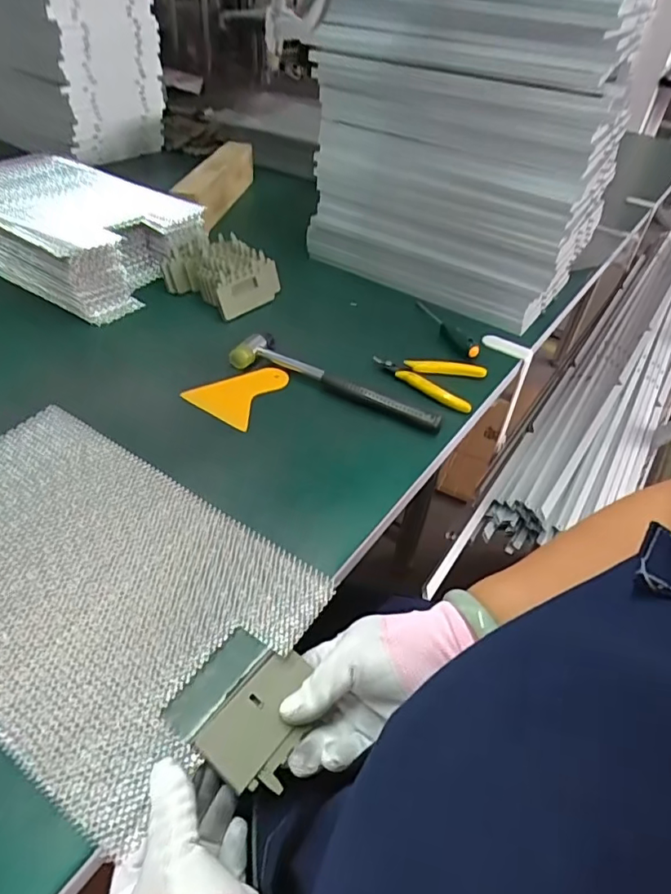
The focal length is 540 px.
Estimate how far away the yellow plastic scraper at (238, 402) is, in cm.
57.4
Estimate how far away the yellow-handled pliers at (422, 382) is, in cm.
61.2
